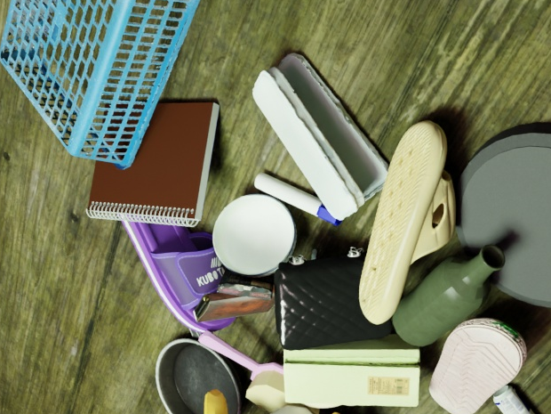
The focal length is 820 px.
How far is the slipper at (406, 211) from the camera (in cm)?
99.6
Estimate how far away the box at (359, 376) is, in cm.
113.2
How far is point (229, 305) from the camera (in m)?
1.202
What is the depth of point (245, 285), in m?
1.147
